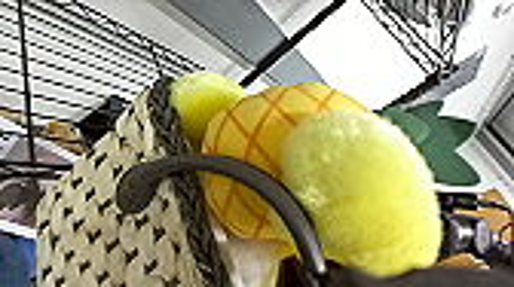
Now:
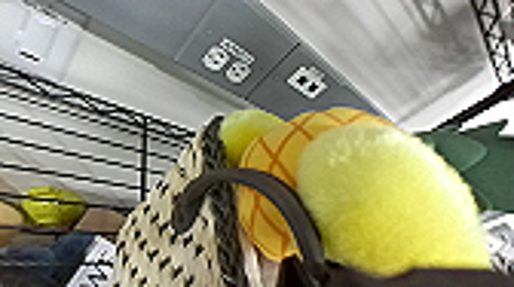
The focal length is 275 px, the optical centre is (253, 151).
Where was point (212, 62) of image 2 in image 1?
out of view
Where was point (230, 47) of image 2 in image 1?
out of view
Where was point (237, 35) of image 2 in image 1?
out of view
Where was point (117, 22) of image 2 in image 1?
out of view
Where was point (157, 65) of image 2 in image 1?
out of view
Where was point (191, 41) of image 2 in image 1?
out of view
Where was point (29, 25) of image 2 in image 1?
out of view
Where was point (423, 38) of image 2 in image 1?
out of view
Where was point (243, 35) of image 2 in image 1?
out of view
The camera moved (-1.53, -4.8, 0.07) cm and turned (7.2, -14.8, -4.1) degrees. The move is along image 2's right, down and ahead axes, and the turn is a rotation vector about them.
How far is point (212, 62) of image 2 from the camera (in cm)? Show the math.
In image 1: out of view, so can't triangulate
Depth by eye: about 38.6 cm
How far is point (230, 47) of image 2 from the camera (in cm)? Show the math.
In image 1: out of view, so can't triangulate
Depth by eye: about 37.6 cm
